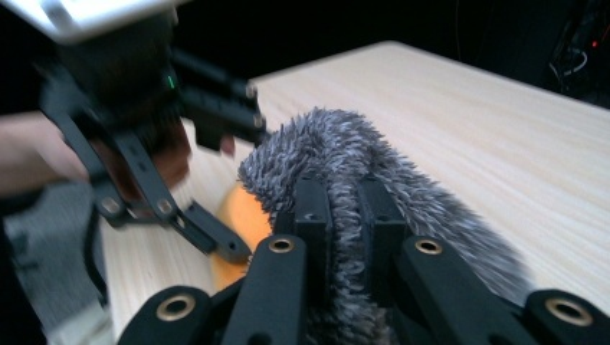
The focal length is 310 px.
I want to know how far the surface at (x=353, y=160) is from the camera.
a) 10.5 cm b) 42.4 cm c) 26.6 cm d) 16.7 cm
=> a)
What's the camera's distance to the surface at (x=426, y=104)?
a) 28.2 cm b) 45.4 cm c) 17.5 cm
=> b)
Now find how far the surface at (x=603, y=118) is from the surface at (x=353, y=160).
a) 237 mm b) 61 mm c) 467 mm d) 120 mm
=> c)
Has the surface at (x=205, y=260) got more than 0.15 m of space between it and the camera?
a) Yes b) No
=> a)
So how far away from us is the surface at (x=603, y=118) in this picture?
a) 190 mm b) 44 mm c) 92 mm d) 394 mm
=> d)
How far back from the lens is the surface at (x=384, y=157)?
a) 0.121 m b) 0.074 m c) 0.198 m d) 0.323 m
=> a)
